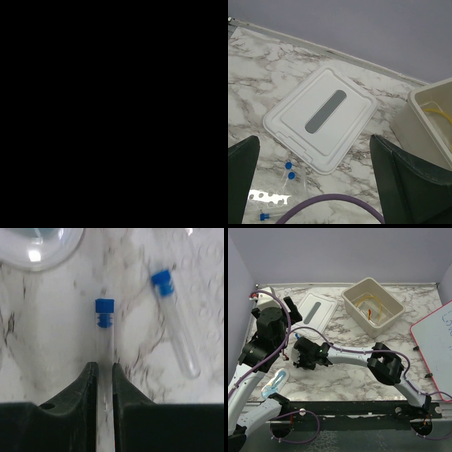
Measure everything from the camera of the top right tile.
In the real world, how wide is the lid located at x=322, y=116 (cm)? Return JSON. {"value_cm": 21}
